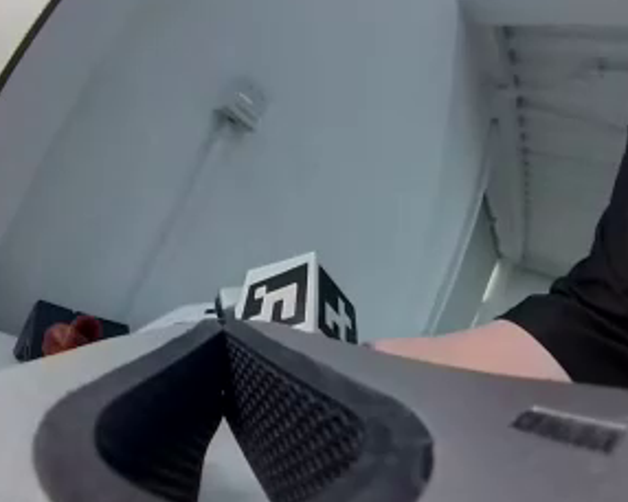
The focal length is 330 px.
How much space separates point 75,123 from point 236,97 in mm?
303

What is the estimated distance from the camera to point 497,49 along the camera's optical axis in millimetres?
1621

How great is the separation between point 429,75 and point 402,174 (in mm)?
413

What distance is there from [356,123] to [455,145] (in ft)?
3.234

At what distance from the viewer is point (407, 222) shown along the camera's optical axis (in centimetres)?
139.5

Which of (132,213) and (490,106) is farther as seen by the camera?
(490,106)

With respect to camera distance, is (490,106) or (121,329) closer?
(121,329)

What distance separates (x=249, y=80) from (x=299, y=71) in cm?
15.2

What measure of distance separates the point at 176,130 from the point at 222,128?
100mm

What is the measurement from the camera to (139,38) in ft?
1.242

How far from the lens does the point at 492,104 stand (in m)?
2.131

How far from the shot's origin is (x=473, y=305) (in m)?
4.452

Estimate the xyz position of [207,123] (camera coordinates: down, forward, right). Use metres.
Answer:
(-0.225, 0.538, -0.185)

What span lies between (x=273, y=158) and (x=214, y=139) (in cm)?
16.7

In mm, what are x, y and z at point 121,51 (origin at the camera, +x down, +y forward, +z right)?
(-287, 367, -274)

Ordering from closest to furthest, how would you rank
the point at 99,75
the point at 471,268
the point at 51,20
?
the point at 51,20
the point at 99,75
the point at 471,268

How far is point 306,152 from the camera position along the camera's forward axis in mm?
774

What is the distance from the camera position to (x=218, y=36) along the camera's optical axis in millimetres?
483

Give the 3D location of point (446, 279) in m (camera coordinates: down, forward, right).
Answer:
(0.198, 2.196, 0.840)

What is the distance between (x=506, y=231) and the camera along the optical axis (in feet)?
13.393

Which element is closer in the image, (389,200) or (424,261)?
(389,200)

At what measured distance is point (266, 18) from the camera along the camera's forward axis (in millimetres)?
548

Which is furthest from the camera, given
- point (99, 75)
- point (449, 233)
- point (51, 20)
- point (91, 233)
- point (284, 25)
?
point (449, 233)
